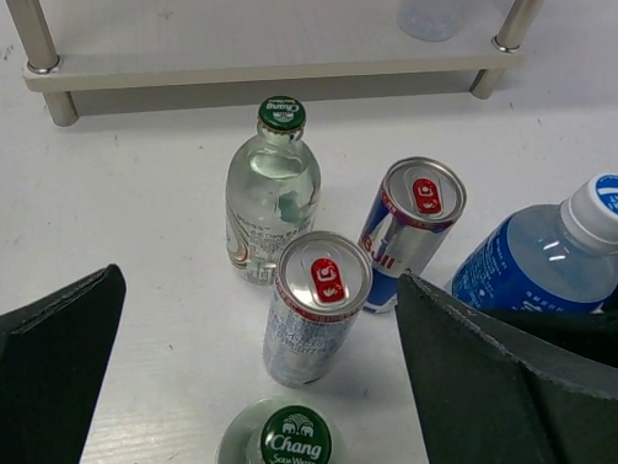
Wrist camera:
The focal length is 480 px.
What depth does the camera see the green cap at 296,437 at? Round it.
Around 18 cm

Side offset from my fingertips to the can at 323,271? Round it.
Right by 3 cm

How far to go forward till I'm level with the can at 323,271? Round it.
Around 6 cm

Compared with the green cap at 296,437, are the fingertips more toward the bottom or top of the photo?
Top

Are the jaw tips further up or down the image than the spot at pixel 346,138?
Down

